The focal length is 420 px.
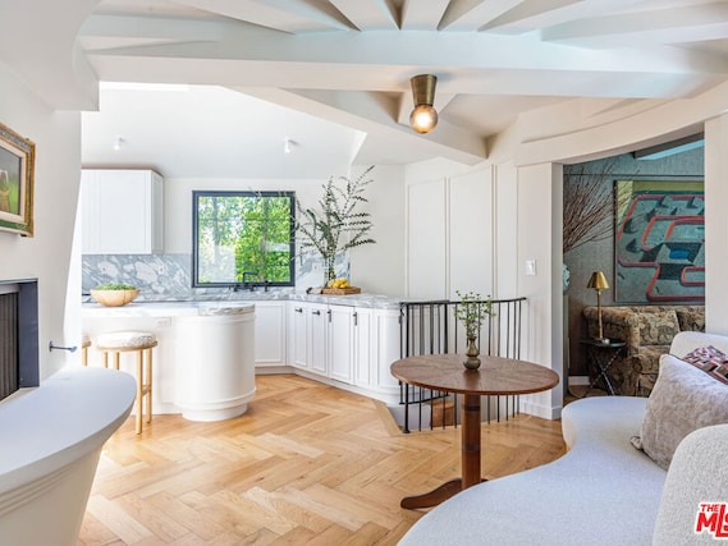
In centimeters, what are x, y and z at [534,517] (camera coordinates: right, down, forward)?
(52, 76, 133)

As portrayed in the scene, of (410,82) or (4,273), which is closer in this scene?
(4,273)

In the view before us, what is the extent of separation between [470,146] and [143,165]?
3.50 metres

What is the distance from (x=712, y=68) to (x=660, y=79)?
0.27m

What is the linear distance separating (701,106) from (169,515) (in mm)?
3614

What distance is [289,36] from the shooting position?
1.88 m

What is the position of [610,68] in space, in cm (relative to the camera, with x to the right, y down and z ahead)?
(122, -102, 216)

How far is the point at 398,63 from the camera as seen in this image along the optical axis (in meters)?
1.94

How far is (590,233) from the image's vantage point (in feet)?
14.9

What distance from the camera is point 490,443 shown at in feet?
9.59

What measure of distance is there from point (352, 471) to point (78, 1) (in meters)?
2.47

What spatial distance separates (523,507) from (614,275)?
12.7 feet

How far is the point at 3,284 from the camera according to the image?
1505mm

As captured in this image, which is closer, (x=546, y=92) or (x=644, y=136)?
(x=546, y=92)

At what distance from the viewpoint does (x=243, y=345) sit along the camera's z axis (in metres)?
3.40

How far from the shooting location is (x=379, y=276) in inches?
194

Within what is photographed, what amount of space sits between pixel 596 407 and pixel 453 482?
87cm

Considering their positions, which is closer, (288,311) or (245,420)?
(245,420)

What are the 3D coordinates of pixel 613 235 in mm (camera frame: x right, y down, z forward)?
(2606, -389, 4541)

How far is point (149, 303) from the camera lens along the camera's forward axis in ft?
13.1

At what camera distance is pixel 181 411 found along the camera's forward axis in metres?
3.39

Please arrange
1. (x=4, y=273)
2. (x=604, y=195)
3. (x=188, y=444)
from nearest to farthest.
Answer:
1. (x=4, y=273)
2. (x=188, y=444)
3. (x=604, y=195)

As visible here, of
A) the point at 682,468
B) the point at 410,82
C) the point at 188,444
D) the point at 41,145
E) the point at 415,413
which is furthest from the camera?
the point at 415,413
